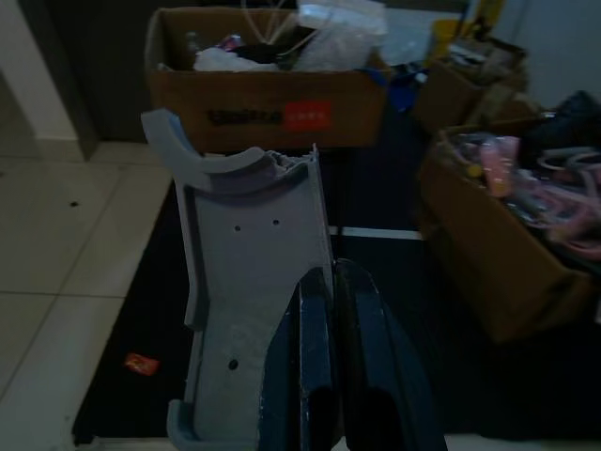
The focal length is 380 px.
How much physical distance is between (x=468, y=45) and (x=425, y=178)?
24.69 inches

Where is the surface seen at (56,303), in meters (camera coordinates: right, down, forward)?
(-0.595, 0.202, 0.938)

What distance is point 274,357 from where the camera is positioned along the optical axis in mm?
74

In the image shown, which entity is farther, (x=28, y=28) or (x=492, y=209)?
(x=28, y=28)

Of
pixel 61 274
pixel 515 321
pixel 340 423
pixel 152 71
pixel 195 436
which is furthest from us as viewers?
pixel 61 274

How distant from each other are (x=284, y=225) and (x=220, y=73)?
59.7 centimetres

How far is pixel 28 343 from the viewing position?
2.858ft

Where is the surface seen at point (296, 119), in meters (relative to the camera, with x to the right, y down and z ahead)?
(-0.008, -0.195, 0.739)

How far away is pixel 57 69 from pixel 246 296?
131.6cm

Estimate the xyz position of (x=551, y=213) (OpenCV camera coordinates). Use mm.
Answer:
(494, -15, 752)

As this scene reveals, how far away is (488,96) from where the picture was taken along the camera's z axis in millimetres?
1215

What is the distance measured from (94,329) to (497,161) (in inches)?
38.41

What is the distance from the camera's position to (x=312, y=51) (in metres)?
0.721

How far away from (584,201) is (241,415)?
86.5 centimetres

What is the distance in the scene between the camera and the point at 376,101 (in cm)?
73.6

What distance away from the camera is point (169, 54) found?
838 millimetres

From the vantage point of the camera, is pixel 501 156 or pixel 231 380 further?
pixel 501 156

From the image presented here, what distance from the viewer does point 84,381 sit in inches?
32.19

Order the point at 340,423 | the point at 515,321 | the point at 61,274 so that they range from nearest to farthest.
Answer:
the point at 340,423 → the point at 515,321 → the point at 61,274

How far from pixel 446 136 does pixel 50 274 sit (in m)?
1.067

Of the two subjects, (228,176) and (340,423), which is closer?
(340,423)

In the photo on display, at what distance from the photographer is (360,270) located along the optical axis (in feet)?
0.343

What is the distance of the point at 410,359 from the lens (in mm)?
72
